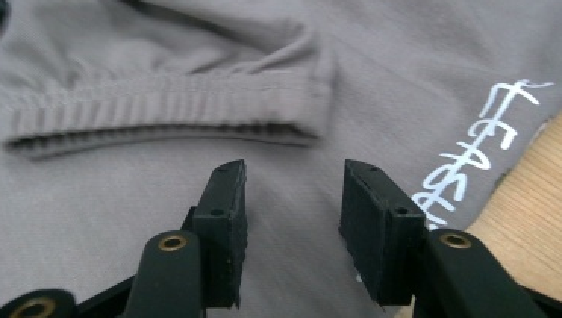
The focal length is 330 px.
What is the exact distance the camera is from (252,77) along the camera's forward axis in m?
0.115

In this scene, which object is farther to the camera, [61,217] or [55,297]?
[61,217]

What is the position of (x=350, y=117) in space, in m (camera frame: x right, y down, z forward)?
(0.024, -0.015, 0.117)

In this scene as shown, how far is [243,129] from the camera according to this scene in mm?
108

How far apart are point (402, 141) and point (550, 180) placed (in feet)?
0.231

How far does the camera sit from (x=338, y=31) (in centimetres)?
14.2

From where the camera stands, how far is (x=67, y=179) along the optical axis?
95 millimetres

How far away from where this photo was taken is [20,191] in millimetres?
93

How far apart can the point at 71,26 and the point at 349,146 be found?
10.6 cm

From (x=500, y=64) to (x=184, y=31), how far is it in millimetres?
130

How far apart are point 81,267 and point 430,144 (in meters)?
0.114

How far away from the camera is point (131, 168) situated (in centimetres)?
9.8

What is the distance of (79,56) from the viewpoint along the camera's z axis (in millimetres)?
114

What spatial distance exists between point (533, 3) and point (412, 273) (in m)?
0.169

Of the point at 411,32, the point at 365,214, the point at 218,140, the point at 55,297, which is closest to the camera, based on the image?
the point at 55,297

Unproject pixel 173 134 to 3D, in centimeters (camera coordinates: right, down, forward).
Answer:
(-3.4, -0.8, 10.4)

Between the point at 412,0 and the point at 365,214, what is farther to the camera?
the point at 412,0

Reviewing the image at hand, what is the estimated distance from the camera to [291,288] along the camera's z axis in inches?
3.57

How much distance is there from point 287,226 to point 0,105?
3.77 inches

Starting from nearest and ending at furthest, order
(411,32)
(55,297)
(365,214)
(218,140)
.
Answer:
(55,297)
(365,214)
(218,140)
(411,32)

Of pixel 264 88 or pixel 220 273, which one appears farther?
pixel 264 88

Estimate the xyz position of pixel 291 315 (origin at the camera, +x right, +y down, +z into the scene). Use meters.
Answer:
(0.003, 0.043, 0.089)

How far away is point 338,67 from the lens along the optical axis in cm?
13.0
